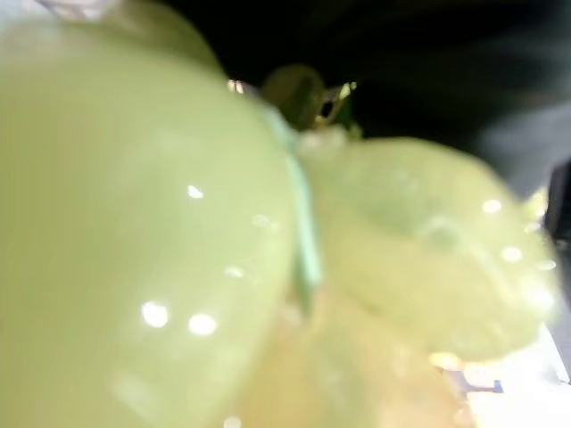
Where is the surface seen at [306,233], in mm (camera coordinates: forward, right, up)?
(63, 3, 0)

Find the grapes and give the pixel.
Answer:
(161, 222)

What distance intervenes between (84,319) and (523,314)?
0.104 meters

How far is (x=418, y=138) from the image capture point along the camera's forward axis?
0.064 meters

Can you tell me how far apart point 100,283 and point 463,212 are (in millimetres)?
75

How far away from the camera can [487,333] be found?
70 millimetres

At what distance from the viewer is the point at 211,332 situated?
5.1cm

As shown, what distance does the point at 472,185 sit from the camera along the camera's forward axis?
65mm

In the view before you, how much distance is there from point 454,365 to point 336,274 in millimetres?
37

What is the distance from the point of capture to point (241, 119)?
0.066 m

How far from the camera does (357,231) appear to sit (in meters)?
0.063

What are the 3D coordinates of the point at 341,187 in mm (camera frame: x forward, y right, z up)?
(66, 12, 10)

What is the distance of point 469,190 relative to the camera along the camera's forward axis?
65mm

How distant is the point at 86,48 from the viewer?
62 millimetres

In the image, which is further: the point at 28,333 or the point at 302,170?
the point at 302,170

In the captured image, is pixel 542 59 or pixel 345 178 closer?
pixel 542 59

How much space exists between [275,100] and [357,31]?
0.024 meters

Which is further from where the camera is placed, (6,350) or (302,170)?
(302,170)
